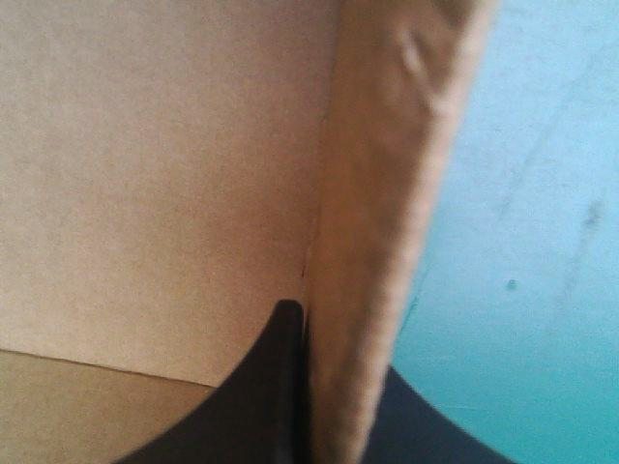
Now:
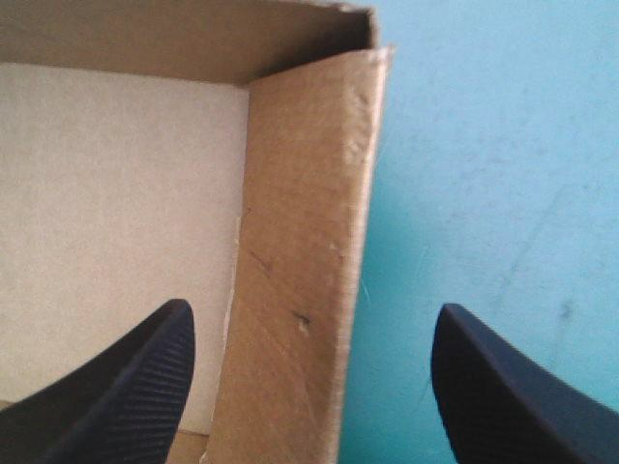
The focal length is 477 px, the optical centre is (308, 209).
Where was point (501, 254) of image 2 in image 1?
[514, 141]
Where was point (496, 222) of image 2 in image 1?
[510, 96]
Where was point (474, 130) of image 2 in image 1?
out of view
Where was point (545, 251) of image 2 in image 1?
[573, 136]
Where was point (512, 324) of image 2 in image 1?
[522, 234]
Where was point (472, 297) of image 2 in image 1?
[472, 200]
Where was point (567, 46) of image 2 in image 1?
out of view
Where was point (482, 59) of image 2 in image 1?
out of view
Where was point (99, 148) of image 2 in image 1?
out of view
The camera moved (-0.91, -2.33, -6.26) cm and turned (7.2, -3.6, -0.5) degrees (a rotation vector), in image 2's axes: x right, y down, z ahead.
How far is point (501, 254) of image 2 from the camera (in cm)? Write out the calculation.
Match in image 1: (514, 141)
Lens distortion: small
Corrected for the turn = (514, 141) rotated by (-7.2, 3.6, 0.5) degrees = (549, 202)
Disparity in y = 202 − 254 = -52 px
Pixels from centre = 202 − 209 = -7 px
Depth = (focal length × move down − pixels from centre × move ahead) ÷ disparity = (477 × (-2.33) − (-7) × (-6.26)) ÷ (-52) = (-1111.41 − 43.82) ÷ (-52) = -1155.23 ÷ (-52) = 22.2 cm
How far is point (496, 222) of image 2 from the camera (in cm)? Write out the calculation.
Match in image 1: (510, 96)
Lens distortion: small
Corrected for the turn = (510, 96) rotated by (-7.2, 3.6, 0.5) degrees = (542, 157)
Disparity in y = 157 − 222 = -65 px
Pixels from centre = 157 − 209 = -52 px
Depth = (focal length × move down − pixels from centre × move ahead) ÷ disparity = (477 × (-2.33) − (-52) × (-6.26)) ÷ (-65) = (-1111.41 − 325.52) ÷ (-65) = -1436.93 ÷ (-65) = 22.1 cm
